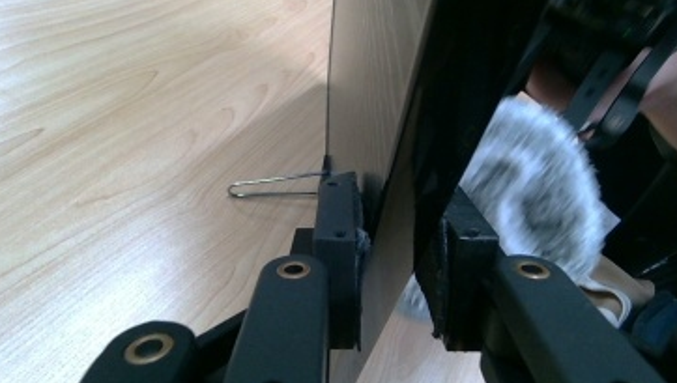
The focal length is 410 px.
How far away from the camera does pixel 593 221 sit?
0.120 m

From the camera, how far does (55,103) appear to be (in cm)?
27.8

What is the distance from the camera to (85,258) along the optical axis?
230 mm

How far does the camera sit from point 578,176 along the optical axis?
0.120 m

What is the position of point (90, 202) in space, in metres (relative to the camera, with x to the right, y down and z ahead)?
(-0.151, 0.007, 0.249)

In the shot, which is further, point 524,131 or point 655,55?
point 655,55

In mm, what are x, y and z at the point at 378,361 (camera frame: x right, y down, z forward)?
(27, 112, 264)

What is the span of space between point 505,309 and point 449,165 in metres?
0.026

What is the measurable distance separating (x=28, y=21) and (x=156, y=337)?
35.3 centimetres

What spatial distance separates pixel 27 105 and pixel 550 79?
1.045ft

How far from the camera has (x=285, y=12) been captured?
45.1 cm

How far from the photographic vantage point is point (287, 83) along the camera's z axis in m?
0.384

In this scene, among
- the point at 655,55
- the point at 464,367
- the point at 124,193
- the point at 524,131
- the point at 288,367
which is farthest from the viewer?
the point at 464,367

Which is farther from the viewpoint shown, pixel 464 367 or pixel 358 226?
pixel 464 367

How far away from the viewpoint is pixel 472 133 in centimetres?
6.6

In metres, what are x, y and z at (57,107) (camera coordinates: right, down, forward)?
(-0.190, -0.057, 0.277)

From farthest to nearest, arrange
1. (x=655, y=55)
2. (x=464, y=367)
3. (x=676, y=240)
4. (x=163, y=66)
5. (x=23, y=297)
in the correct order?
(x=676, y=240) > (x=163, y=66) > (x=464, y=367) > (x=23, y=297) > (x=655, y=55)

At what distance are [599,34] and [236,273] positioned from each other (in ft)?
0.762

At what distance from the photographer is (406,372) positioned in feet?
0.874

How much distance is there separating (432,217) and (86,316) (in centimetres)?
21.1

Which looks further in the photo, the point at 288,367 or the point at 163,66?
the point at 163,66

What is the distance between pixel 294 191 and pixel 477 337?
24.4cm

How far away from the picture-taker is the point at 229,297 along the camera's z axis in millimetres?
249
